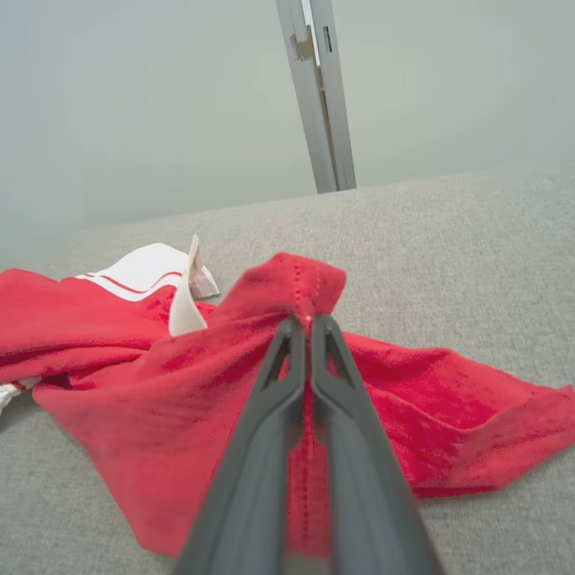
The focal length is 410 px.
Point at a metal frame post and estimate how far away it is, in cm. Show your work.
Position in the image: (311, 94)
Edges: (296, 97), (343, 89)
Apparent span = sqrt((343 - 296)**2 + (97 - 89)**2) = 48 px
Physical span ~ 7.6 cm
Depth = focal length * physical span / apparent span = 410 * 7.6 / 48 = 64.9 cm
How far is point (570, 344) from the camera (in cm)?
21.3
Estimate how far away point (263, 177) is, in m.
0.765
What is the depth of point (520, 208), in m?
0.331
